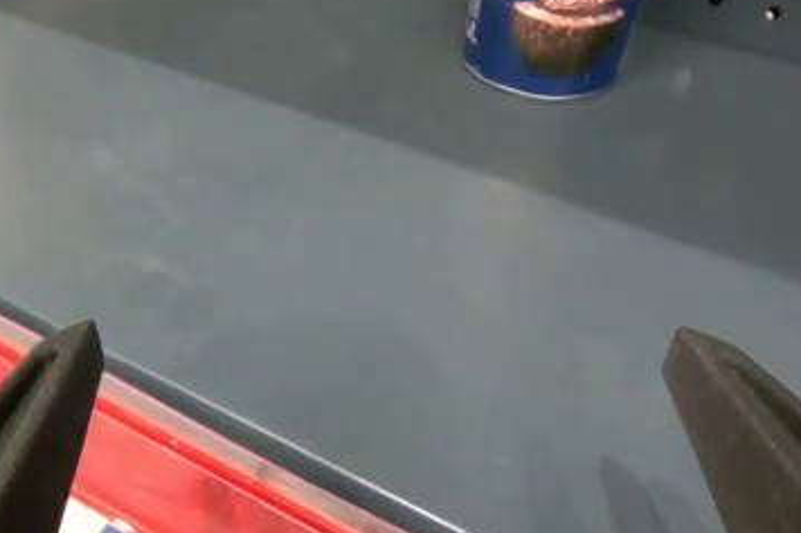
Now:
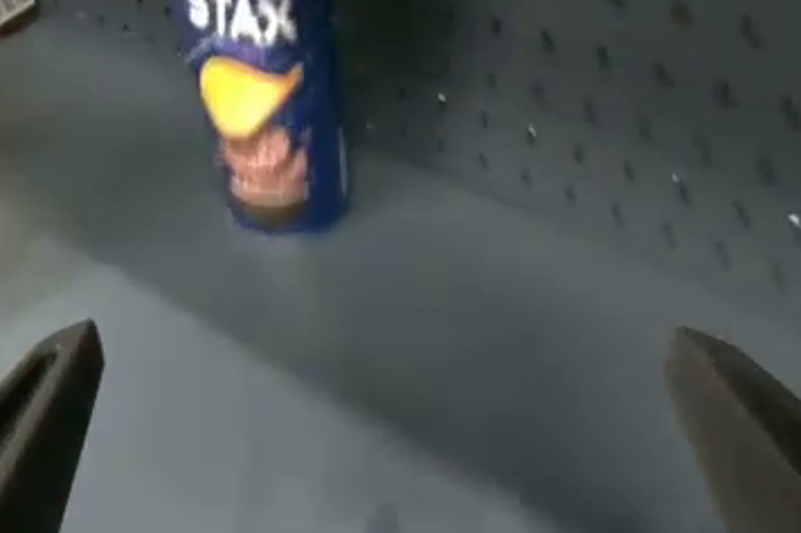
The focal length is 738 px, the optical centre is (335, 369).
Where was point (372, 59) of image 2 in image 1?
out of view
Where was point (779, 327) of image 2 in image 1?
out of view
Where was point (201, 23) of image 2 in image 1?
out of view
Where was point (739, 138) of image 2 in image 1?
out of view
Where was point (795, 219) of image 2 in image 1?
out of view
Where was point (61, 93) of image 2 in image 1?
out of view
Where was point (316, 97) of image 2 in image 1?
out of view
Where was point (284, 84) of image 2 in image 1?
out of view
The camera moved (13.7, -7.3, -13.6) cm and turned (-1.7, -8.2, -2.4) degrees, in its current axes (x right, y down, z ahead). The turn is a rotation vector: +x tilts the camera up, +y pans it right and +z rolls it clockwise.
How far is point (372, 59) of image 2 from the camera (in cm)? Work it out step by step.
Match in image 1: out of view, so can't triangulate
Depth by eye ≈ 38.1 cm
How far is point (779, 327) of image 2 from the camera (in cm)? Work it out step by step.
Match in image 1: out of view, so can't triangulate
Depth by eye ≈ 32.4 cm
